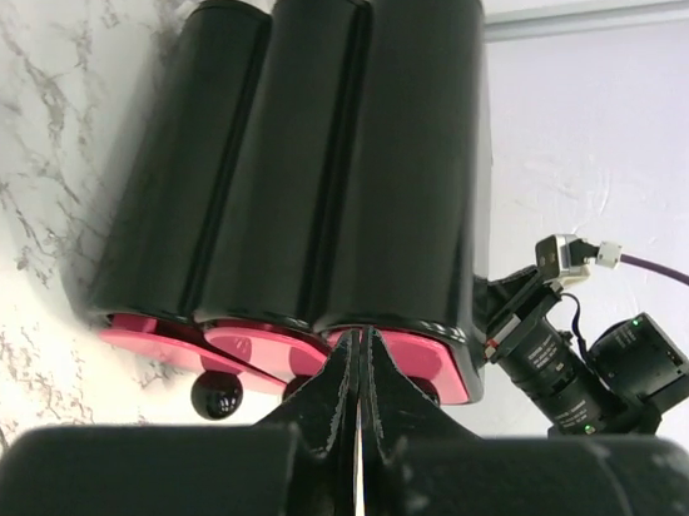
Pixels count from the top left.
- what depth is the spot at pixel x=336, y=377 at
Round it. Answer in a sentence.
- Relative to the camera, the spot at pixel x=336, y=377 sits at a depth of 0.10 m.
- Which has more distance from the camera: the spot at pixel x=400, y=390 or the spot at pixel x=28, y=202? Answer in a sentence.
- Between the spot at pixel x=28, y=202 and the spot at pixel x=400, y=390, the object deeper in the scene is the spot at pixel x=28, y=202.
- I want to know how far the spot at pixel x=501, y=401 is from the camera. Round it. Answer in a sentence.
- The camera's distance to the spot at pixel x=501, y=401 comes out to 0.77 m.
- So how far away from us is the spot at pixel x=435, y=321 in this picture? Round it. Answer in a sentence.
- The depth at the spot at pixel x=435, y=321 is 0.19 m.
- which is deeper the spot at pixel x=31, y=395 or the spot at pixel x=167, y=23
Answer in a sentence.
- Between the spot at pixel x=31, y=395 and the spot at pixel x=167, y=23, the one lying at greater depth is the spot at pixel x=167, y=23.
